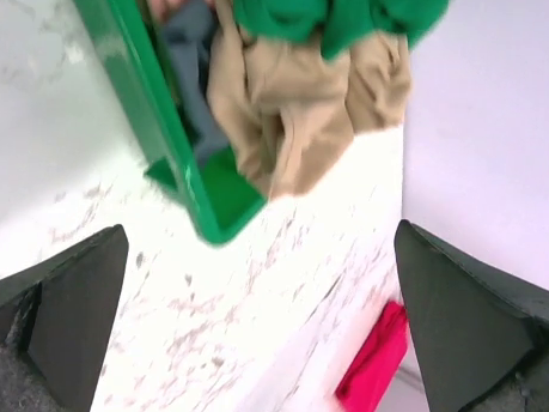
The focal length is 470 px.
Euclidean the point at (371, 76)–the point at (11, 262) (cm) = 24.7
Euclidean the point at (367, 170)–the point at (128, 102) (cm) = 40.2
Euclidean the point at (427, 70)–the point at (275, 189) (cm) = 35.9
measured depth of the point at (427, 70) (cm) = 57.9
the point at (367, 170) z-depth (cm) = 60.9
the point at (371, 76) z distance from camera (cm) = 31.0
